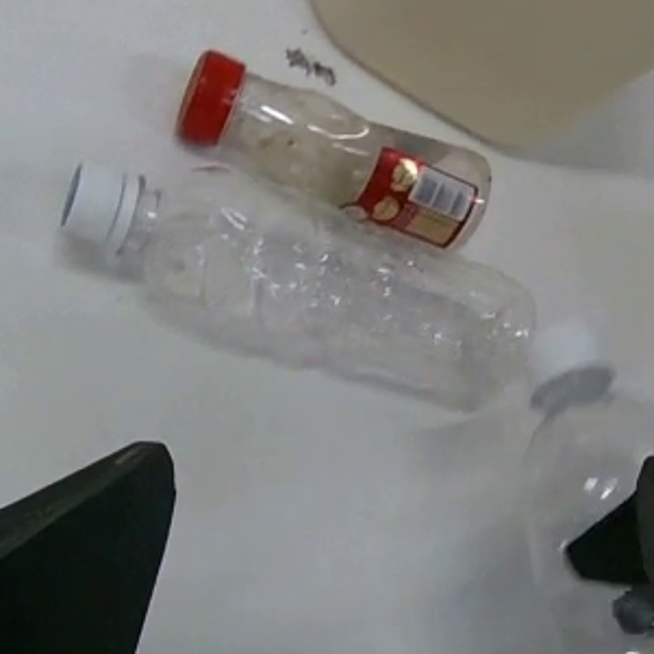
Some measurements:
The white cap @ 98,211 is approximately 0.023 m in width.
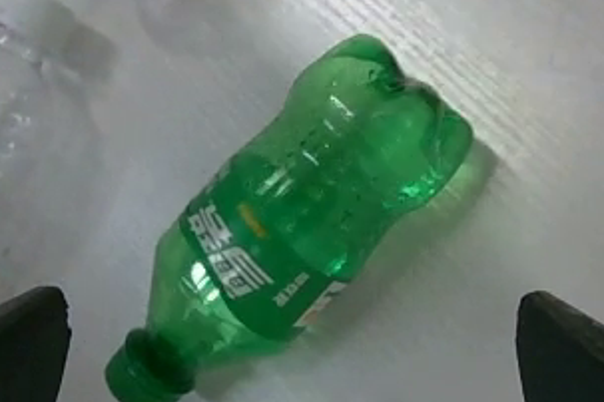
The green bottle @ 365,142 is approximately 0.056 m in width.
